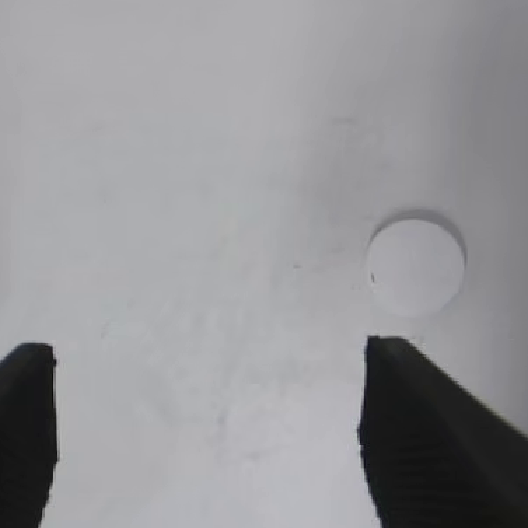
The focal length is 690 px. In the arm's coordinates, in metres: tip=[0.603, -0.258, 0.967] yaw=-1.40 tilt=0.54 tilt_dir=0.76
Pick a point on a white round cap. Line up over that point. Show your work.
White round cap: at (416, 259)
Spot straight below the gripper: (334, 314)
Error right in the picture ≈ 0.033 m
Error up in the picture ≈ 0.023 m
Picture right, in the arm's axes = (cos(yaw), sin(yaw)) = (cos(-1.40), sin(-1.40)) = (0.170, -0.985)
Picture up, in the arm's axes = (-sin(yaw), cos(yaw)) = (0.985, 0.170)
Move = error right × picture right + error up × picture up = 0.033 × (0.170, -0.985) + 0.023 × (0.985, 0.170) = (0.028, -0.029) m
Goal = tip + move = (0.603, -0.258) + (0.028, -0.029) = (0.631, -0.287) m
Distance to move = √(0.028² + (-0.029)²) = 0.040 m
Lined up before the move (within 0.02 m)? 0.040 ≥ 0.02, so no
